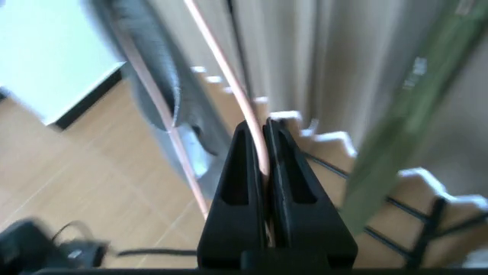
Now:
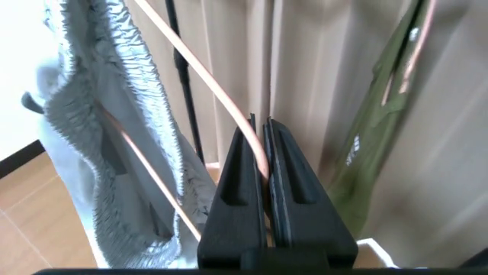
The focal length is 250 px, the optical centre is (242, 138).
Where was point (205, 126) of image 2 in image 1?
[253, 56]
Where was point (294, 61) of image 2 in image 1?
out of view
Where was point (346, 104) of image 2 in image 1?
[415, 18]
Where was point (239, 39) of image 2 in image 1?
out of view
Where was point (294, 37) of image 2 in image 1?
out of view
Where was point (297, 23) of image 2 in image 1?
out of view
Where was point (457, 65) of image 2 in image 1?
out of view
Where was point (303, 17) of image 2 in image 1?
out of view
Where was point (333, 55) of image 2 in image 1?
out of view
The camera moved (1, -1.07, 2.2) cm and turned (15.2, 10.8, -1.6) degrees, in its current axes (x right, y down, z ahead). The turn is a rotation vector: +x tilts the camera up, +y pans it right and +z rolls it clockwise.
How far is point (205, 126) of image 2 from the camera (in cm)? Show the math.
Same point in image 1: (253, 56)
Lens distortion: small
Corrected for the turn = (253, 56) rotated by (-15.2, -10.8, 1.6) degrees = (207, 125)
Parallax in x = 207 − 205 = 2 px, too small to triangulate
Estimated depth ≈ 109.2 cm
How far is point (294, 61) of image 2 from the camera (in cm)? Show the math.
Same point in image 1: out of view, so can't triangulate
Estimated depth ≈ 64.7 cm
